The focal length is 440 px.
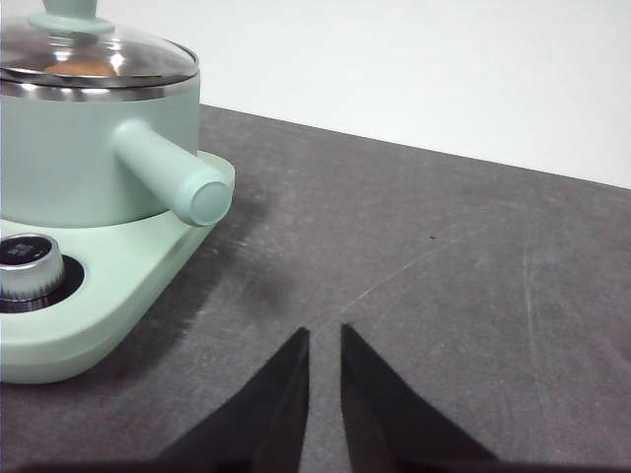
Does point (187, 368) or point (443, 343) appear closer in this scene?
point (187, 368)

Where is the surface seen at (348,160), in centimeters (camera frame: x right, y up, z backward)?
(3.5, 10.5, -61.8)

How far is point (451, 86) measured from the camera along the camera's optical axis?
2.080 feet

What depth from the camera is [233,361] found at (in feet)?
0.919

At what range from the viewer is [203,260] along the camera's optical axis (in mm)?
365

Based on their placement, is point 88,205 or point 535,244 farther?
point 535,244

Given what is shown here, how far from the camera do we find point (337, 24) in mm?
621

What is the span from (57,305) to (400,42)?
1.817 ft

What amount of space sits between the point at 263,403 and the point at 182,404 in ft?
0.624

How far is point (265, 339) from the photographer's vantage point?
30.1 centimetres

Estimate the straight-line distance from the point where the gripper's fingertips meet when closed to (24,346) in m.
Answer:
0.156

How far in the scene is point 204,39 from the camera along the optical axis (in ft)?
2.170

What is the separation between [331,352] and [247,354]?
56 mm

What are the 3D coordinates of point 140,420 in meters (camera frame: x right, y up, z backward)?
(-0.096, -0.098, -0.236)

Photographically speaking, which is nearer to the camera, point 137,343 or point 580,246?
point 137,343

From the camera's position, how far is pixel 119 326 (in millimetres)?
233

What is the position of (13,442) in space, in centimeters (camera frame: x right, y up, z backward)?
(-15.0, -10.1, -21.4)

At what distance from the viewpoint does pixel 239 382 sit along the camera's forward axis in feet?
0.874

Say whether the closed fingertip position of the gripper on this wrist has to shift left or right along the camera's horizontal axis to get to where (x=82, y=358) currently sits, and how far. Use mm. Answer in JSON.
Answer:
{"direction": "left", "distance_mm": 119}

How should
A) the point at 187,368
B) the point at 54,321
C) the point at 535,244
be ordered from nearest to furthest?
the point at 54,321
the point at 187,368
the point at 535,244

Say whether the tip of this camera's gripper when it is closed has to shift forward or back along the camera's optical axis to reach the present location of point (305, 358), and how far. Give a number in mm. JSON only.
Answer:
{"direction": "back", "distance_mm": 19}

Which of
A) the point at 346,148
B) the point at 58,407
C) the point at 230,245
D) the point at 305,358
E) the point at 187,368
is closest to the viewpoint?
the point at 305,358

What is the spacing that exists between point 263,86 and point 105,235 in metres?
0.466

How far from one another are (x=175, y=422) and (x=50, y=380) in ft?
0.214

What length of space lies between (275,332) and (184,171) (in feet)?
0.446

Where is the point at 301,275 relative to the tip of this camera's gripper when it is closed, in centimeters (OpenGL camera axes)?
(-1.9, -0.4, -24.6)

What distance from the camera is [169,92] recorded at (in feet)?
0.906
